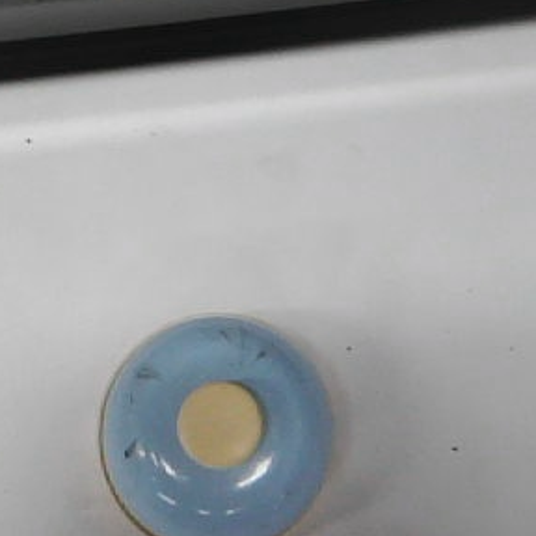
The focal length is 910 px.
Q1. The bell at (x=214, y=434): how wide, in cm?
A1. The estimated width of the bell at (x=214, y=434) is 5.8 cm.

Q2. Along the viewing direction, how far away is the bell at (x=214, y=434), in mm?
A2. Measured from the camera, the bell at (x=214, y=434) is 215 mm away.

